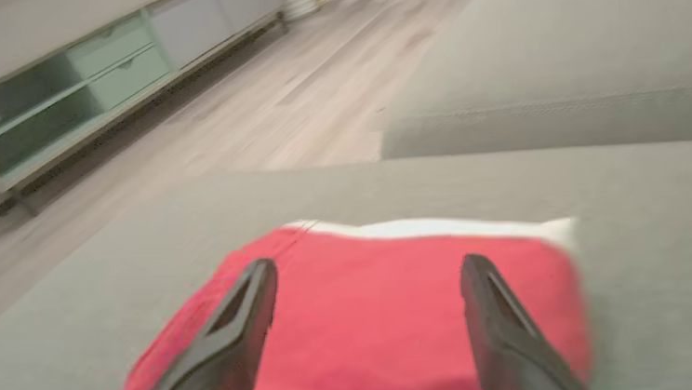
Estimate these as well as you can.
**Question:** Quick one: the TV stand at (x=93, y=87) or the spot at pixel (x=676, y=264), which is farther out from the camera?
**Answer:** TV stand at (x=93, y=87)

